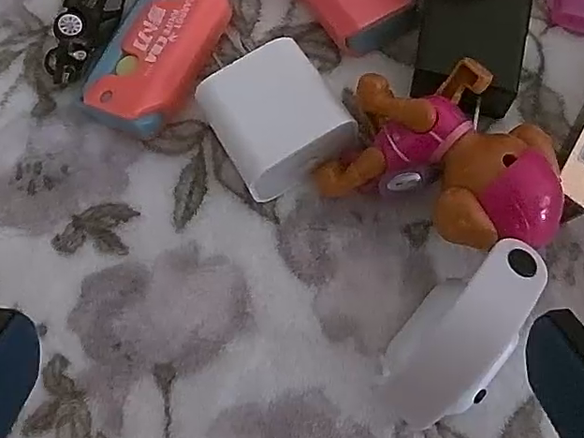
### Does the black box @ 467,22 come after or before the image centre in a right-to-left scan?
before

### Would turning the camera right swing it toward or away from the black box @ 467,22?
toward

